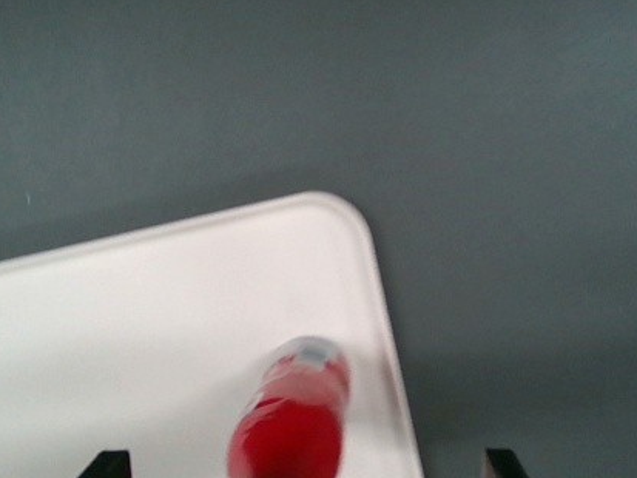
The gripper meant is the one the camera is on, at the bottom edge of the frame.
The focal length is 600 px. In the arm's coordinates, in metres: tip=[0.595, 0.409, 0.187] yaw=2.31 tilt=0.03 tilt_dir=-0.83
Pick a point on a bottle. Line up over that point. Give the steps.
Bottle: at (283, 472)
Where the gripper would land: (329, 324)
Gap right in the picture ≈ -0.010 m
Gap up in the picture ≈ -0.021 m
Picture right, in the arm's axes = (cos(yaw), sin(yaw)) = (cos(2.31), sin(2.31)) = (-0.674, 0.739)
Picture up, in the arm's axes = (-sin(yaw), cos(yaw)) = (-0.739, -0.674)
Move = gap right × picture right + gap up × picture up = -0.010 × (-0.674, 0.739) + (-0.021) × (-0.739, -0.674) = (0.022, 0.007) m
Goal = tip + move = (0.595, 0.409) + (0.022, 0.007) = (0.617, 0.416) m
Distance to move = √(0.022² + 0.007²) = 0.023 m
Lined up already (within 0.02 m)? 0.023 ≥ 0.02, so no
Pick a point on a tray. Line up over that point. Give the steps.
Tray: at (54, 364)
Where the gripper would land: (329, 324)
Gap right in the picture ≈ -0.143 m
Gap up in the picture ≈ -0.020 m
Picture right, in the arm's axes = (cos(yaw), sin(yaw)) = (cos(2.31), sin(2.31)) = (-0.674, 0.739)
Picture up, in the arm's axes = (-sin(yaw), cos(yaw)) = (-0.739, -0.674)
Move = gap right × picture right + gap up × picture up = -0.143 × (-0.674, 0.739) + (-0.020) × (-0.739, -0.674) = (0.111, -0.092) m
Goal = tip + move = (0.595, 0.409) + (0.111, -0.092) = (0.706, 0.317) m
Distance to move = √(0.111² + (-0.092)²) = 0.144 m
Lined up already (within 0.02 m)? 0.144 ≥ 0.02, so no
